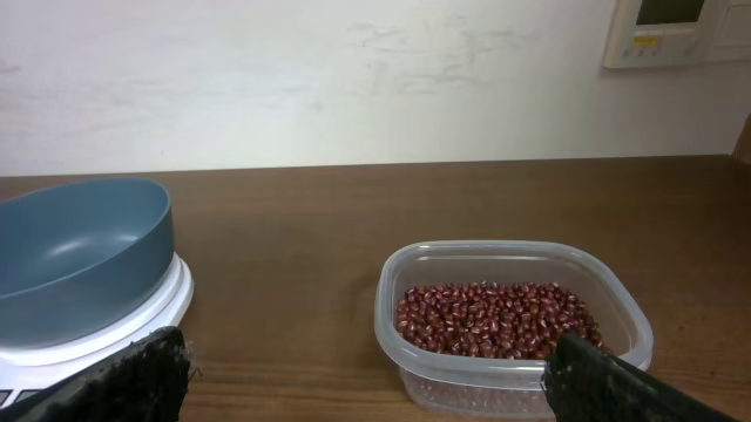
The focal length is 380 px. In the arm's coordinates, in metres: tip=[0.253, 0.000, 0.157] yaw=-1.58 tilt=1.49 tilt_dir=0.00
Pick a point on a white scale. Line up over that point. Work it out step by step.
White scale: at (32, 367)
Spot straight below the gripper: below the picture
Error right in the picture ≈ -0.254 m
Error up in the picture ≈ 0.114 m
Picture right, in the arm's axes = (cos(yaw), sin(yaw)) = (cos(-1.58), sin(-1.58)) = (-0.009, -1.000)
Picture up, in the arm's axes = (-sin(yaw), cos(yaw)) = (1.000, -0.009)
Move = error right × picture right + error up × picture up = -0.254 × (-0.009, -1.000) + 0.114 × (1.000, -0.009) = (0.116, 0.253) m
Goal = tip + move = (0.253, 0.000) + (0.116, 0.253) = (0.369, 0.253) m
Distance to move = √(0.116² + 0.253²) = 0.278 m
Lined up to begin with (within 0.02 m)? 0.278 ≥ 0.02, so no
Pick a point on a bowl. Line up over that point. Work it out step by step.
Bowl: at (87, 245)
Spot straight below the gripper: below the picture
Error right in the picture ≈ -0.281 m
Error up in the picture ≈ 0.228 m
Picture right, in the arm's axes = (cos(yaw), sin(yaw)) = (cos(-1.58), sin(-1.58)) = (-0.009, -1.000)
Picture up, in the arm's axes = (-sin(yaw), cos(yaw)) = (1.000, -0.009)
Move = error right × picture right + error up × picture up = -0.281 × (-0.009, -1.000) + 0.228 × (1.000, -0.009) = (0.231, 0.279) m
Goal = tip + move = (0.253, 0.000) + (0.231, 0.279) = (0.484, 0.279) m
Distance to move = √(0.231² + 0.279²) = 0.362 m
Lined up to begin with (within 0.02 m)? 0.362 ≥ 0.02, so no
